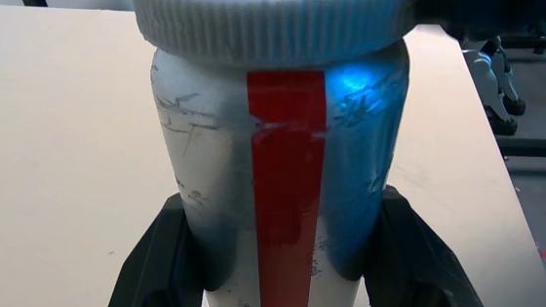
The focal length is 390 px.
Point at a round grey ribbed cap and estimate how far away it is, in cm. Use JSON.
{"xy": [255, 5], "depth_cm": 5.2}
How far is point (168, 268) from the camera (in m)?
0.080
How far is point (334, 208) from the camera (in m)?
0.075
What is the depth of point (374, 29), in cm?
5.6
